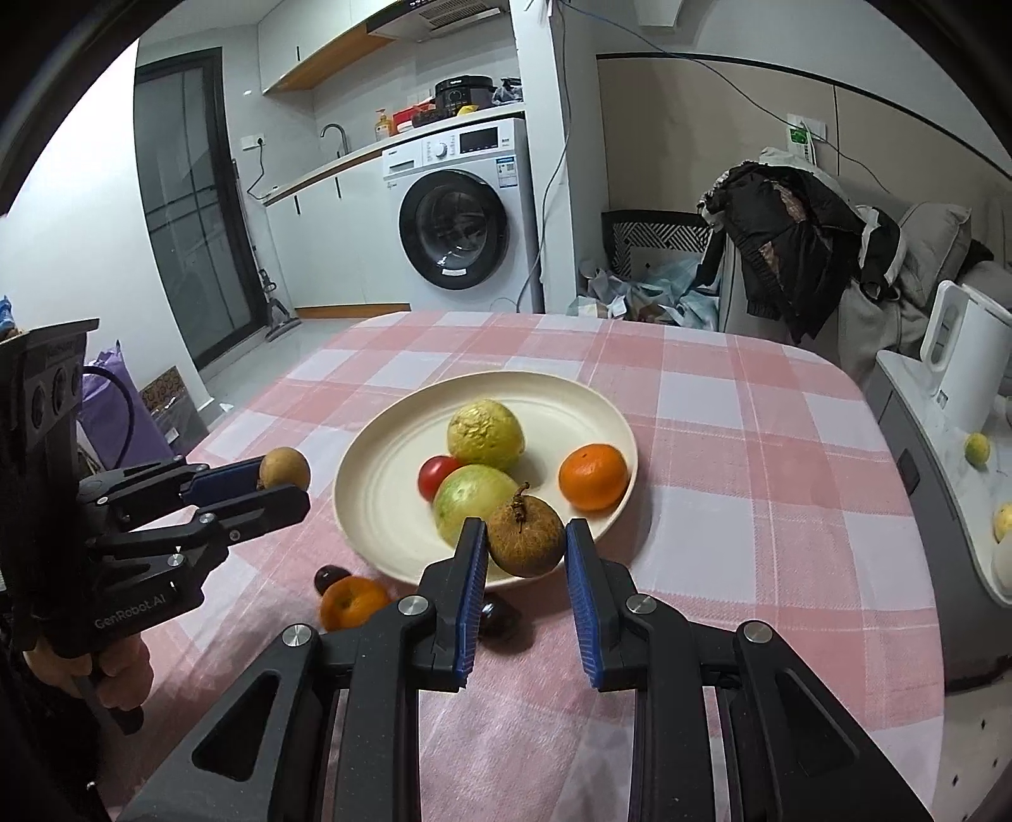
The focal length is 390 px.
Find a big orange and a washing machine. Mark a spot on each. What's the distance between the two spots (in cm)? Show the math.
Big orange: at (595, 472), depth ≈ 20.1 cm
Washing machine: at (458, 186), depth ≈ 120.1 cm
Difference across the image ≈ 98.8 cm
Depth difference = 120.1 - 20.1 = 100.0 cm
Distance = sqrt(difference across the image^2 + depth difference^2) = sqrt(98.8^2 + 100.0^2) = 140.6 cm
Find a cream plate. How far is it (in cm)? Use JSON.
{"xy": [384, 518], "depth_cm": 23.7}
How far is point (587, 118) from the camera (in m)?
1.128
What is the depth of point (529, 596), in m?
0.187
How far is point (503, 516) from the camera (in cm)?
11.2
